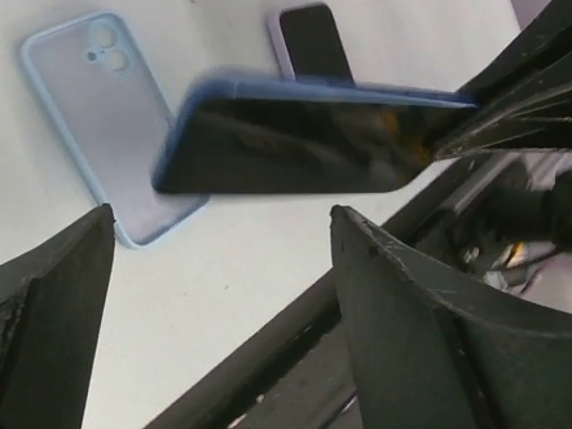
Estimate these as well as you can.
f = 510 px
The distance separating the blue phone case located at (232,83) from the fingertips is 50 mm.
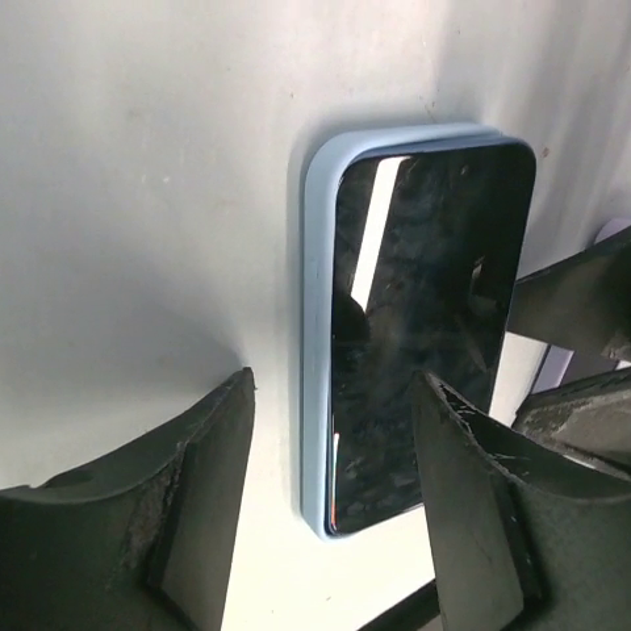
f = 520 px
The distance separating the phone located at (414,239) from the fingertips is 47 mm.
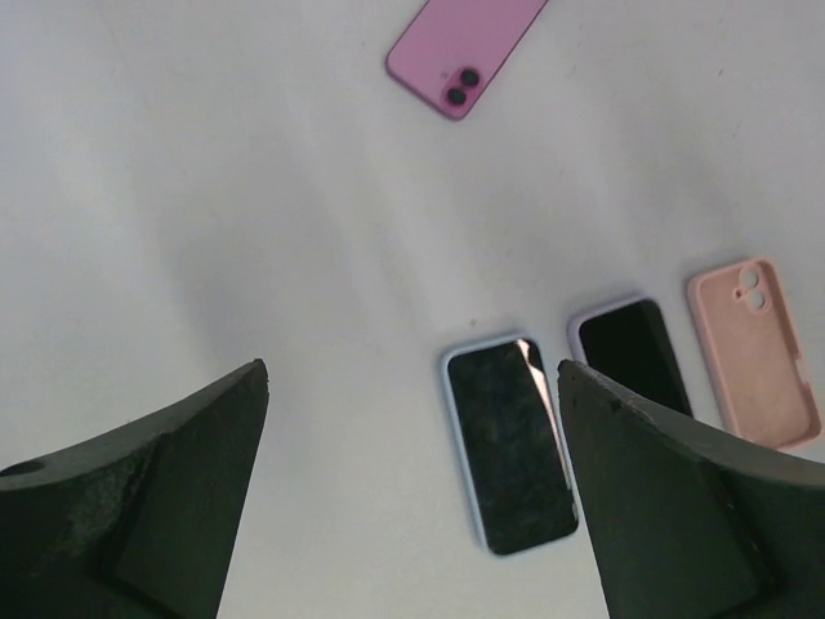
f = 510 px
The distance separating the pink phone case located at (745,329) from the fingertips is 360 mm.
